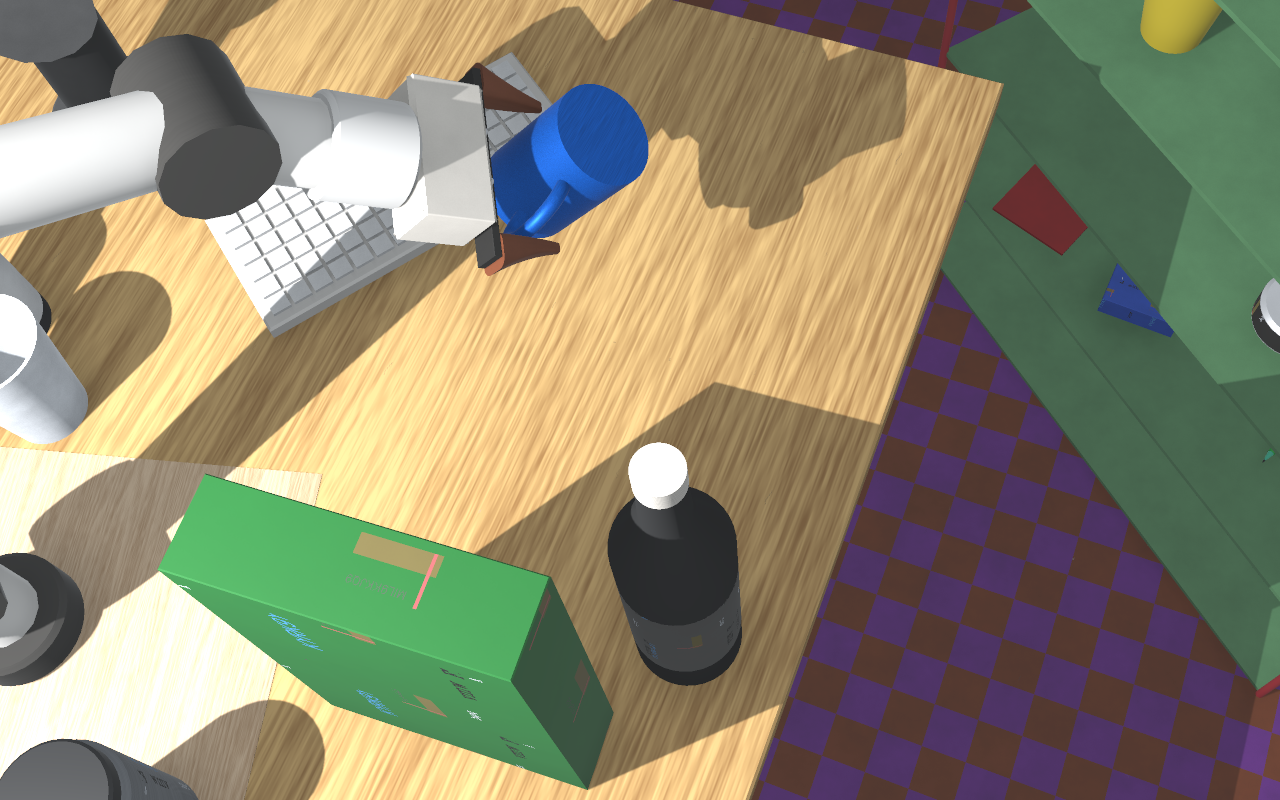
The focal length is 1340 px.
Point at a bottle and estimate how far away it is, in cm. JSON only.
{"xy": [676, 571], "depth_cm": 74.5}
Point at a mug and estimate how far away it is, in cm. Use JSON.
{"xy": [568, 161], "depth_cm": 85.3}
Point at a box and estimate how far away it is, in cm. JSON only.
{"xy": [398, 626], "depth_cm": 65.1}
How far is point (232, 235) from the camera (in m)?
1.11
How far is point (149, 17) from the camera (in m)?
1.24
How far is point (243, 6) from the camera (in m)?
1.24
